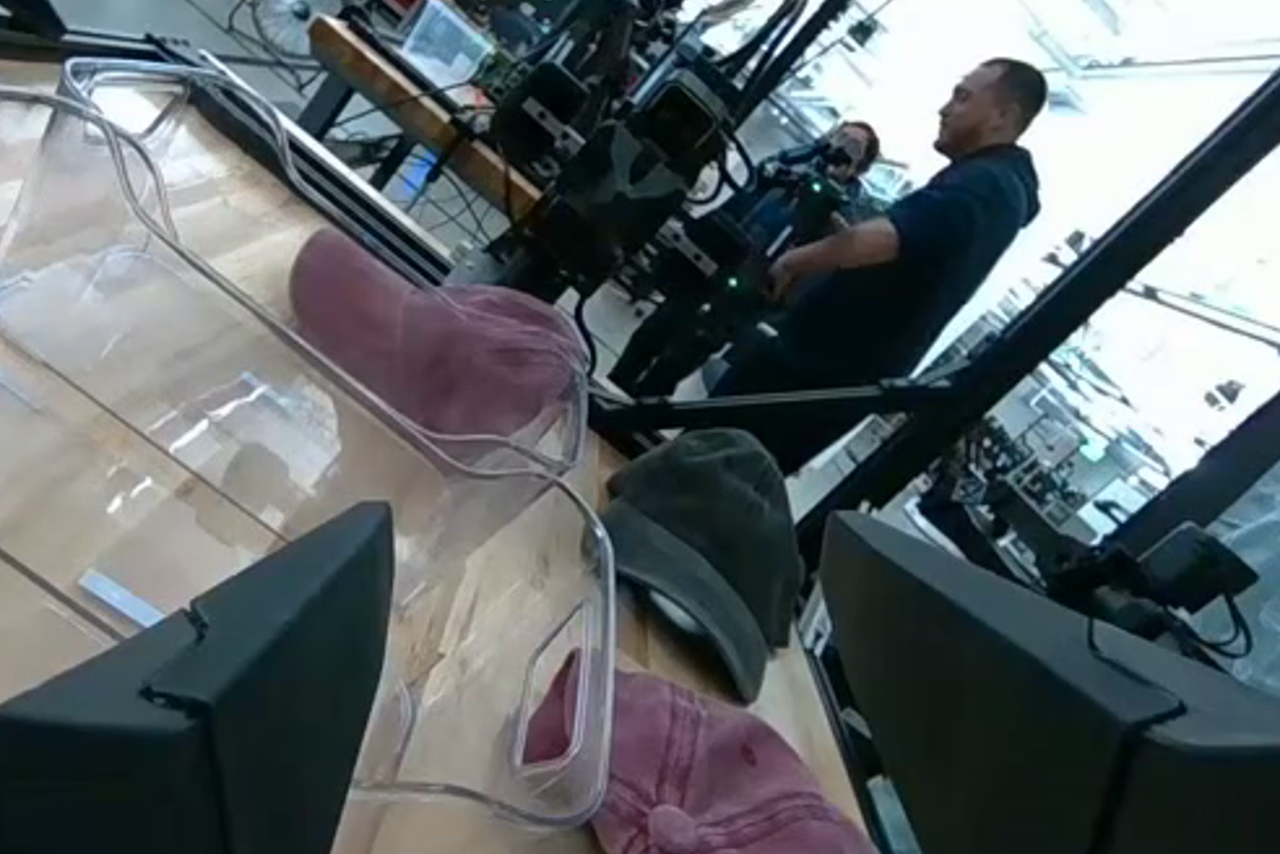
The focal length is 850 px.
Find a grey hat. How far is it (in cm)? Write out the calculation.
Location: (695, 516)
Opposite edges: (637, 459), (792, 610)
Apparent size = sqrt((792 - 637)^2 + (610 - 459)^2) = 216 px
True size ≈ 17.6 cm
Distance from the camera = focal length * true size / apparent size = 850 * 17.6 / 216 = 69.3 cm
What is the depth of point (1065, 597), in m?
0.876
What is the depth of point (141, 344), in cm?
37.6
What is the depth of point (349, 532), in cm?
9.6
